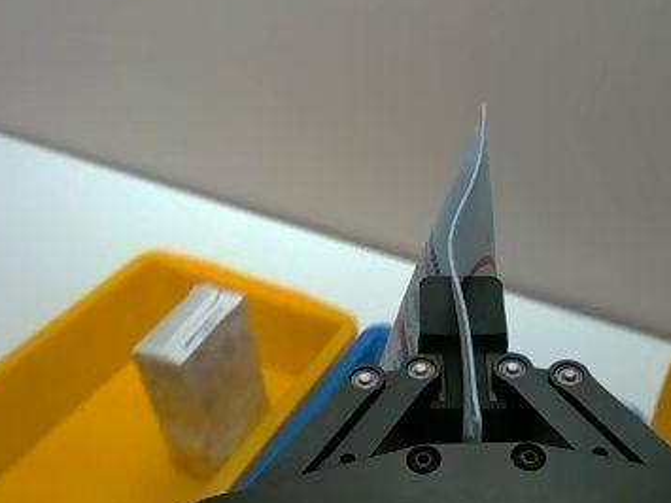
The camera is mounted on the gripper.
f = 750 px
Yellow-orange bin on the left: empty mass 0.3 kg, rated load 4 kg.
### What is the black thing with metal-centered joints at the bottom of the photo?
It is a mechanical gripper with jointed linkages.

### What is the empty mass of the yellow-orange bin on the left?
The bin's empty mass is 0.3 kg.

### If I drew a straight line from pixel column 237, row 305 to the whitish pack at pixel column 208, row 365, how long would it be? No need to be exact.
roughly 4 cm

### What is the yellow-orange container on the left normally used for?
Holding or sorting items

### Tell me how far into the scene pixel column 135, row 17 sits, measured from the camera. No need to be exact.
62 cm, roughly.

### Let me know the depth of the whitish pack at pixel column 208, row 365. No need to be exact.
Its depth is about 42 cm.

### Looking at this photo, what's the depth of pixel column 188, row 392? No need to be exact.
Approximately 41 cm.

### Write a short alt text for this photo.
A black robot gripper holds a thin, pale item upright near colored bins on a white surface.

